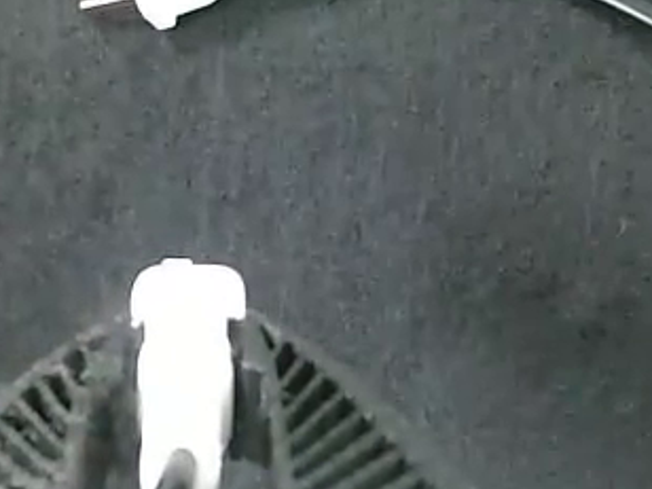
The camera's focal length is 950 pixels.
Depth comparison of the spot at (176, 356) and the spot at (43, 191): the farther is the spot at (43, 191).
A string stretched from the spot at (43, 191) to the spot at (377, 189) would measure 7.2 centimeters.
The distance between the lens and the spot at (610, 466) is 18.3 centimeters.
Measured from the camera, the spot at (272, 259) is 19.5 centimeters away.
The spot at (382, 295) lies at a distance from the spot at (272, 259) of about 2.4 centimeters.
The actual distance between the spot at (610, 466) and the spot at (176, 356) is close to 9.9 centimeters.
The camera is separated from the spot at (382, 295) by 19.2 centimeters.
